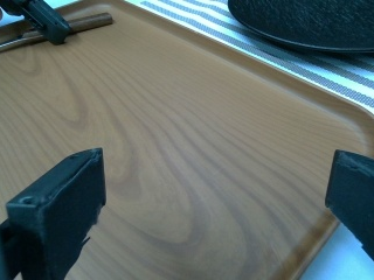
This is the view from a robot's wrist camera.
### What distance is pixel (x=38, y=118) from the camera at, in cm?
The camera is 20.3 centimeters from pixel (x=38, y=118).

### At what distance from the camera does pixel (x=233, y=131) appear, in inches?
Looks like 7.0 inches.

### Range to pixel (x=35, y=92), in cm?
About 22.6 centimeters from the camera.

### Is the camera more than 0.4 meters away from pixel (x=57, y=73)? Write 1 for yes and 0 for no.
0

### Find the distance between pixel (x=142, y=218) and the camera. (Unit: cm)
Depth: 14.0 centimeters.

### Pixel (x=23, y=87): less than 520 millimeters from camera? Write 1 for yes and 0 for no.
1

